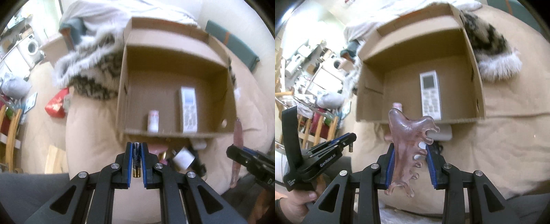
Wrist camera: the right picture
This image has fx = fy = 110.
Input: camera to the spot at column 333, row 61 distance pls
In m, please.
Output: 2.020 m from the camera.
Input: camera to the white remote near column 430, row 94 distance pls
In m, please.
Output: 0.252 m from the camera.
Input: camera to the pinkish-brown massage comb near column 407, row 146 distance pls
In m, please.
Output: 0.114 m from the camera.
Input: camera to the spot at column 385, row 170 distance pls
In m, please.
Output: 0.075 m from the camera.
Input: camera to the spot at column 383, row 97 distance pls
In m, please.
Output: 0.350 m from the camera.
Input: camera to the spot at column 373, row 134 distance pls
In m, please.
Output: 0.333 m from the camera.
